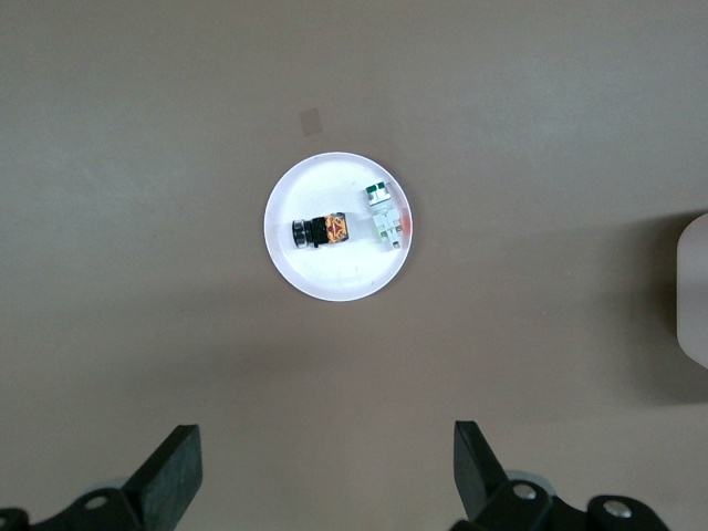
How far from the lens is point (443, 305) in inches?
22.02

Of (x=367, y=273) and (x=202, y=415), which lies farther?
(x=202, y=415)

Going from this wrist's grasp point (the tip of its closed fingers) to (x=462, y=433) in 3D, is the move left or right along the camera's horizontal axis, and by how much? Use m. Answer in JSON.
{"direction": "right", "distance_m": 0.045}

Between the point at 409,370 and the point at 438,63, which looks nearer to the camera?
the point at 438,63

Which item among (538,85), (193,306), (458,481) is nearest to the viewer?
(458,481)

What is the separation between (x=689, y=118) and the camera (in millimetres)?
510

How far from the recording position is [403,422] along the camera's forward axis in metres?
0.588

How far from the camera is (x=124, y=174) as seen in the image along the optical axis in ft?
1.797

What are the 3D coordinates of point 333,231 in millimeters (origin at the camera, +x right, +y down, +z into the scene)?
(-29, -47, 521)

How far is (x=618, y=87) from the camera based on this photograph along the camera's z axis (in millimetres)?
508

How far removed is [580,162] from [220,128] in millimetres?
447

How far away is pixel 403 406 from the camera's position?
0.584 m

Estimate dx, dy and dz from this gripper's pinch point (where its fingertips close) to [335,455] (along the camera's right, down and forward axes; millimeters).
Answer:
(-20, 197, 436)

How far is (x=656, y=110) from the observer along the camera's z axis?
510mm

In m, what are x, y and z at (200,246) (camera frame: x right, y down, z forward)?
(-0.205, -0.032, 0.559)

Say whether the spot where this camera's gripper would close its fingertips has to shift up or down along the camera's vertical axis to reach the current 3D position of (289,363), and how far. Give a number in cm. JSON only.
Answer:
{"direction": "down", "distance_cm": 6.4}

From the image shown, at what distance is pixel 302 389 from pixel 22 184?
457 millimetres

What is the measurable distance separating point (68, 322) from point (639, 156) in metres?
0.775

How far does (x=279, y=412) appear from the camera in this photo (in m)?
0.593

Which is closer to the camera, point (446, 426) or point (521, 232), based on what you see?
point (521, 232)

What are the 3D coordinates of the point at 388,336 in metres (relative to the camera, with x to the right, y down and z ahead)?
(0.042, 0.088, 0.569)

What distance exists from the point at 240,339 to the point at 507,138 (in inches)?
16.87

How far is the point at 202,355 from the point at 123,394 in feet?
0.434

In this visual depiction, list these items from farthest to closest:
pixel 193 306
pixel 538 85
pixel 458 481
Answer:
pixel 193 306 → pixel 538 85 → pixel 458 481

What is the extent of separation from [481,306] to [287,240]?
266 millimetres

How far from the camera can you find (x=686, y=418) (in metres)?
0.571

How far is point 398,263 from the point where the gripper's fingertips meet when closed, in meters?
0.388
